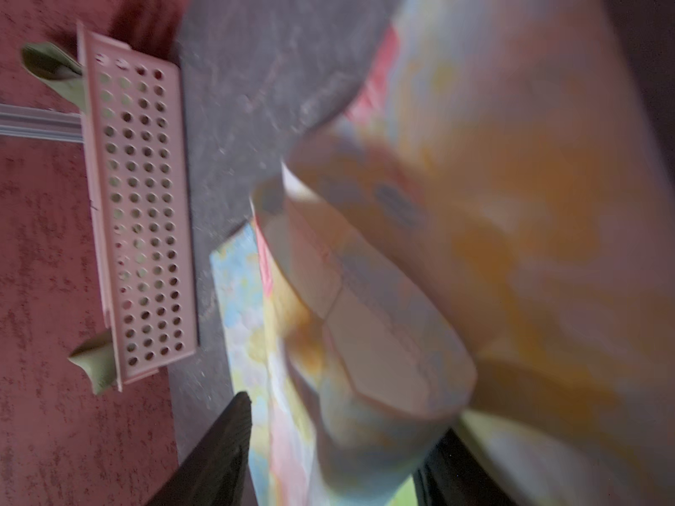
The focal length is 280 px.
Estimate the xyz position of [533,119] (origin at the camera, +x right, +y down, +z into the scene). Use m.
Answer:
(0.053, -0.034, 0.079)

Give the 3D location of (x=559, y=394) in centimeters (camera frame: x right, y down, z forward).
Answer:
(6.2, 3.7, 8.3)

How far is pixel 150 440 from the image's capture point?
0.559 m

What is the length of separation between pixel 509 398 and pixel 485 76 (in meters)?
0.093

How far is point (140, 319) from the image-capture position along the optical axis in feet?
0.975

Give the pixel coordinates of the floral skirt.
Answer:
[363,328]

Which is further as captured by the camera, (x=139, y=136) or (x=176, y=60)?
(x=176, y=60)

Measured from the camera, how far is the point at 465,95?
9.1 centimetres

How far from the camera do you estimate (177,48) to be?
0.297 meters

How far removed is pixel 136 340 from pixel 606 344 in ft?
1.199

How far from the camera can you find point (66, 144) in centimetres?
49.1

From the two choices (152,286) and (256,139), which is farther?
(152,286)

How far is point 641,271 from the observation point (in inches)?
2.70

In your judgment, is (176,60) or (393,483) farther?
(176,60)

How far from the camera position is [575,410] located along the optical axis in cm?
8.1

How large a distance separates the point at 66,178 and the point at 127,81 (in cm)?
36.5

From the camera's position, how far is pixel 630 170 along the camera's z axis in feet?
0.221

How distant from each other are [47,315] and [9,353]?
67 mm
